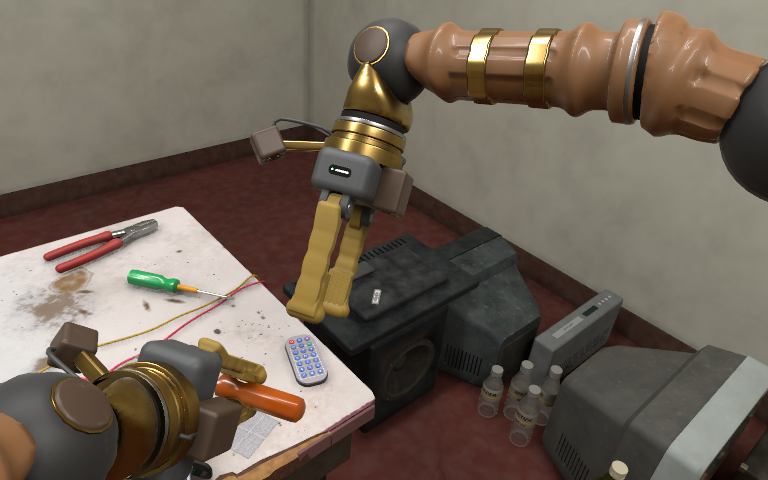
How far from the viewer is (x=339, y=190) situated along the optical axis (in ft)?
1.412

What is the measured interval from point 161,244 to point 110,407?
67.6cm

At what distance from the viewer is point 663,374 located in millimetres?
1331

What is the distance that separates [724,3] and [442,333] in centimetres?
111.8

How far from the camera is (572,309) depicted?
2045 millimetres

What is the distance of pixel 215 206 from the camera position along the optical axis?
8.075 feet

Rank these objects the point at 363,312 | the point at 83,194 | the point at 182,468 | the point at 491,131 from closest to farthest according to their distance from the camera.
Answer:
the point at 182,468 < the point at 363,312 < the point at 491,131 < the point at 83,194

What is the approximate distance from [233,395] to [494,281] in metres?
1.311

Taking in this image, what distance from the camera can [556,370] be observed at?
1500mm

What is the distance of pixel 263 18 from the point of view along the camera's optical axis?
2.613m

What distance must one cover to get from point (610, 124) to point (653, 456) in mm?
1024

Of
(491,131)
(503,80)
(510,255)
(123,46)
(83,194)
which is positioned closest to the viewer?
(503,80)

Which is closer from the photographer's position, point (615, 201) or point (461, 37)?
point (461, 37)

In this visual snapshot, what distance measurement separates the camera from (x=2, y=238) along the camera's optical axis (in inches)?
84.46

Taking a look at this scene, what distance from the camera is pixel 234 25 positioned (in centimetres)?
253.6

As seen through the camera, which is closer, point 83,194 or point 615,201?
point 615,201

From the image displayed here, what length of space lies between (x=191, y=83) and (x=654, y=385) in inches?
87.12

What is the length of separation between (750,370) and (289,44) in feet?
7.738

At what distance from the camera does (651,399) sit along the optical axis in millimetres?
1226

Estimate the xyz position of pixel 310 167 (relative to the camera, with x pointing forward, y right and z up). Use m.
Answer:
(2.852, -0.377, 0.372)

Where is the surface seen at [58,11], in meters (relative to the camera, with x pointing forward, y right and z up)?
(2.066, -1.210, 0.849)

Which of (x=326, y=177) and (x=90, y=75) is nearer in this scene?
(x=326, y=177)

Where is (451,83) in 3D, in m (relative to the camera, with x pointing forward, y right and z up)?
(0.426, 0.052, 0.120)
